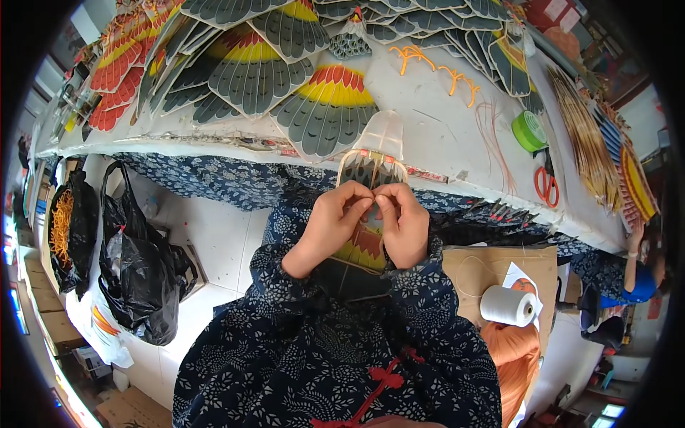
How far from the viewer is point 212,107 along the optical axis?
0.34m

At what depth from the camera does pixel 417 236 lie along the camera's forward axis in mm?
267

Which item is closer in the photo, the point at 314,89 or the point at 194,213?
the point at 314,89

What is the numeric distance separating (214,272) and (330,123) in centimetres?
113.2

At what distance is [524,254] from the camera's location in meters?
0.62

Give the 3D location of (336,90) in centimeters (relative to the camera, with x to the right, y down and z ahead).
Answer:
(-1.3, -23.6, 35.6)

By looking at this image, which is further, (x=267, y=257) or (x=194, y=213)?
(x=194, y=213)

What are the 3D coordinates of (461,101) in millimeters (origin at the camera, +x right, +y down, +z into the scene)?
(278, -276, 411)

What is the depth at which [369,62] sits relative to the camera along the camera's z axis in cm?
40.3

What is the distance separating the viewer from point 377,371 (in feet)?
0.82

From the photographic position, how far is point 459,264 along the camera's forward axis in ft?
1.86

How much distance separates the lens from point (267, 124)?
0.35m

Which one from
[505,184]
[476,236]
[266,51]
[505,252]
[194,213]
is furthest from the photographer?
[194,213]

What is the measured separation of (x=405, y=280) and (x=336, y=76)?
36.8 centimetres

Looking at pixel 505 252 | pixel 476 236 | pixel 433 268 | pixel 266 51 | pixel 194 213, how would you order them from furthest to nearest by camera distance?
pixel 194 213 → pixel 476 236 → pixel 505 252 → pixel 266 51 → pixel 433 268

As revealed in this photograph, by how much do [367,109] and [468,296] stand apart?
574 mm

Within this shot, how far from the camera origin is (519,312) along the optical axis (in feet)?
1.30

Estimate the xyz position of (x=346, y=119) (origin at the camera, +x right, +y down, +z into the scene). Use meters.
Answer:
(0.005, -0.171, 0.352)

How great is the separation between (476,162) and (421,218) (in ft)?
0.76

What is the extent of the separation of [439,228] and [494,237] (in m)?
0.25

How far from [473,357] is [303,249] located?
0.32 metres

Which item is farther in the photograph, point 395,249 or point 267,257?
point 267,257

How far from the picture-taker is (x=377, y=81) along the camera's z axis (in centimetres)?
39.8
